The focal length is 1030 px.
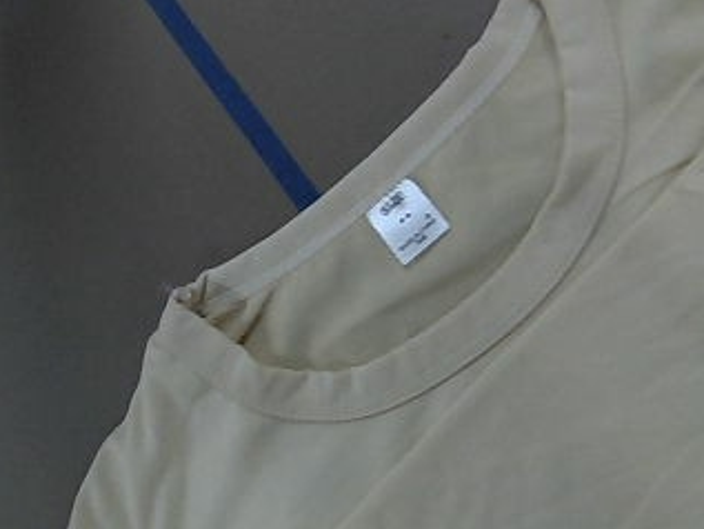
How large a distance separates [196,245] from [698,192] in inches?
7.06

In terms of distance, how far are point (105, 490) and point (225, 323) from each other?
82mm

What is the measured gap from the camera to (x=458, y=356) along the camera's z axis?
0.353m

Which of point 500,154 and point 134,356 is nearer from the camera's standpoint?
point 500,154

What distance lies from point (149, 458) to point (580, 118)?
0.656ft

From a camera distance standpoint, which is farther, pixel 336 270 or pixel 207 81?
pixel 207 81

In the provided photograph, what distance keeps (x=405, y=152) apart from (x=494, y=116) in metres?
0.033

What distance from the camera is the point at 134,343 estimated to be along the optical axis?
404 millimetres

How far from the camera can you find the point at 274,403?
37.5cm

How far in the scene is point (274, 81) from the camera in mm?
391

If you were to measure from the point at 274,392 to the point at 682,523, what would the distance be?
14.1cm

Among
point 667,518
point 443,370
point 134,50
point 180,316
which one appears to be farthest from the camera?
point 134,50

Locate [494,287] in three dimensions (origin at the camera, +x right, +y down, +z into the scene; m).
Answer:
(0.047, 0.008, 0.352)

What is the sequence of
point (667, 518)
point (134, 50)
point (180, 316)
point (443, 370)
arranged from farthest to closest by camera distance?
point (134, 50) > point (180, 316) > point (443, 370) > point (667, 518)

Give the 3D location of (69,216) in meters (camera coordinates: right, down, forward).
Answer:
(-0.118, -0.020, 0.420)

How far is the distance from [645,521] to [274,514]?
0.416ft

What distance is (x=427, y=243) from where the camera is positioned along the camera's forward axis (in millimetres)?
359

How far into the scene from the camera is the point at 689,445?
1.066ft

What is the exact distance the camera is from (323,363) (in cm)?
37.2

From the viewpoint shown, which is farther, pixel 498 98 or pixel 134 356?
pixel 134 356

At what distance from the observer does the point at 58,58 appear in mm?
429

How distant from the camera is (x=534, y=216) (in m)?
0.349

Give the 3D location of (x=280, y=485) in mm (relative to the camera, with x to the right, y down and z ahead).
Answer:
(-26, 81, 373)
